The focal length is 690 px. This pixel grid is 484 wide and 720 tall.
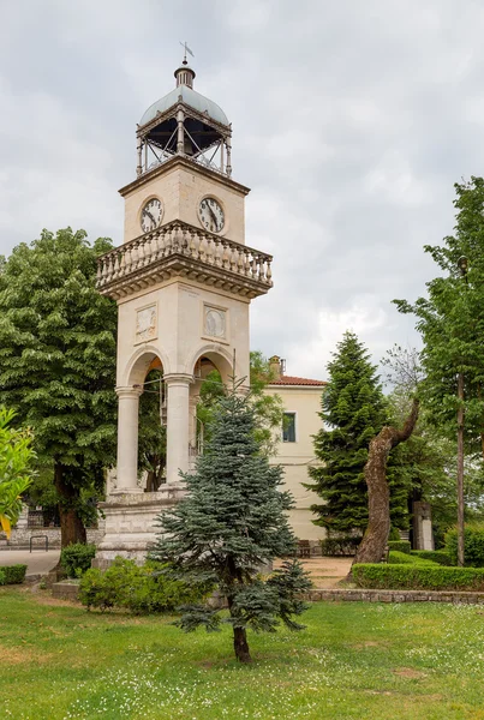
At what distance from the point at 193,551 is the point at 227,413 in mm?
2083

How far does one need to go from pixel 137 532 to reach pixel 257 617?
910 centimetres

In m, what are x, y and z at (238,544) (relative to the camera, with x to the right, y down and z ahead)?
(-0.05, 2.50, 9.34)

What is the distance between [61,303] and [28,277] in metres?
1.35

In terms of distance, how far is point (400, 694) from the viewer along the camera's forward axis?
316 inches

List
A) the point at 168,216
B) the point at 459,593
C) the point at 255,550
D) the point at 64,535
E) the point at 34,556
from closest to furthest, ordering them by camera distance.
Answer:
the point at 255,550 < the point at 459,593 < the point at 168,216 < the point at 64,535 < the point at 34,556

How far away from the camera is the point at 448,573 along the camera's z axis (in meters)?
16.9

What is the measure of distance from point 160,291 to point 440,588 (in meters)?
10.4

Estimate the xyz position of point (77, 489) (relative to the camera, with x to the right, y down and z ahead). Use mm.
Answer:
(-5601, 4395, 23438)

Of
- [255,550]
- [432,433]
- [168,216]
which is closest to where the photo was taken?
[255,550]

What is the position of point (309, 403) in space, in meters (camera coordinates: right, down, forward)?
(3.91, 2.55, 40.06)

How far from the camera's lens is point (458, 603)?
1576cm

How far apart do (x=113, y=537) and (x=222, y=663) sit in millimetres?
9139

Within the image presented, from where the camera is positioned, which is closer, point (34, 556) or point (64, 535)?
point (64, 535)

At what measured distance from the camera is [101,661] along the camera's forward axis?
1010 cm

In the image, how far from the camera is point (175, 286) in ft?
59.3

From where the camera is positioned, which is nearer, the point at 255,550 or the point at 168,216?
the point at 255,550

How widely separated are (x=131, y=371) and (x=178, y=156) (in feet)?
20.0

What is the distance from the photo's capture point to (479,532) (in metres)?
21.1

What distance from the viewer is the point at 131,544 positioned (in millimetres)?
17781

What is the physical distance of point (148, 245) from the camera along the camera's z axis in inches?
748

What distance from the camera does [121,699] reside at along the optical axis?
7840 millimetres

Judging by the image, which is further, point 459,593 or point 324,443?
point 324,443
